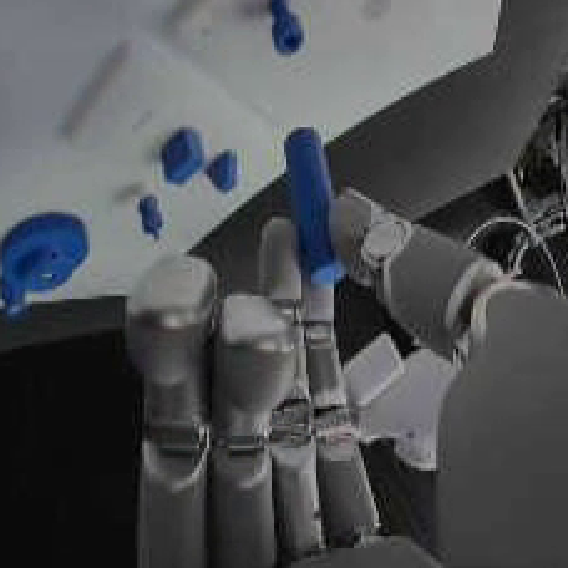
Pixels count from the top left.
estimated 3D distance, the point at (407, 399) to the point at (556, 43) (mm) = 300
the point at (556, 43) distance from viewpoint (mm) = 210
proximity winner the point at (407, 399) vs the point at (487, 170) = point at (407, 399)
